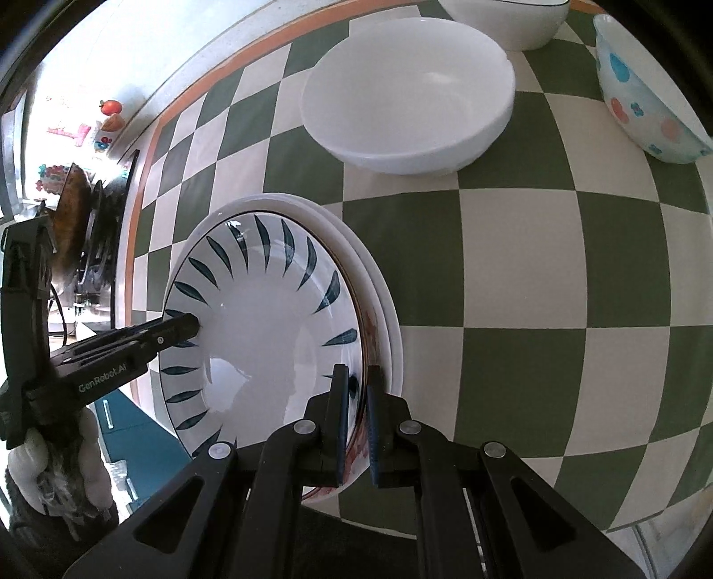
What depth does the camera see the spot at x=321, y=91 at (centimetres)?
About 12.0 centimetres.
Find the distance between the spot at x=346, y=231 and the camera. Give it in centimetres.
Its depth is about 12.5 centimetres.
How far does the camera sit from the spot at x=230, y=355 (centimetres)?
It's 18.3 centimetres away.
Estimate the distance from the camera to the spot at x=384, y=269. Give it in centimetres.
I'd estimate 16.0 centimetres.
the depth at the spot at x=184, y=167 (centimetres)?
Estimated at 26.6 centimetres.
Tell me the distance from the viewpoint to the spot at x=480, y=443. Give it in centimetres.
I'd say 13.4 centimetres.
